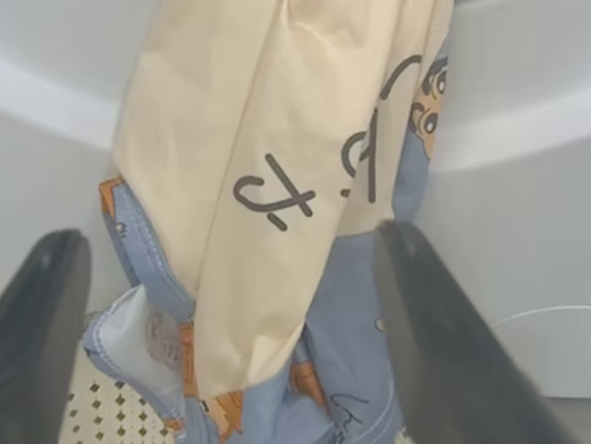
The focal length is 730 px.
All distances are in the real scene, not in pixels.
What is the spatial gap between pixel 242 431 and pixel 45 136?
0.138 m

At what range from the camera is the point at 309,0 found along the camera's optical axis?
233 mm

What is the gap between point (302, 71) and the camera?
23.8 centimetres

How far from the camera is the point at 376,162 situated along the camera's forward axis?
0.911 feet

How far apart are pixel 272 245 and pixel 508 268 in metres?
0.170

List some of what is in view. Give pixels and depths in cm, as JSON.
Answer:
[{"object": "cream-and-blue garment", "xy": [282, 87], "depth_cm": 23.9}]

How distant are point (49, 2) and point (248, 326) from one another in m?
0.141

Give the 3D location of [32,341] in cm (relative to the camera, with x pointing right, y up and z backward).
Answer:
(-2.9, -1.3, -8.1)

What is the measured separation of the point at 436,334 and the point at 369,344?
225mm

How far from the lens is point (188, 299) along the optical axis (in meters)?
0.279

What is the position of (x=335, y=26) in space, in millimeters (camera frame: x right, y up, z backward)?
(13, 65, -238)

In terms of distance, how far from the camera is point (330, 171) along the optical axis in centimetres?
24.9

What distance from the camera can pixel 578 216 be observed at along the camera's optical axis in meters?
0.350

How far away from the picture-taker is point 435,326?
87mm

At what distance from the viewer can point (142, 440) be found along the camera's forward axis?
1.407 feet
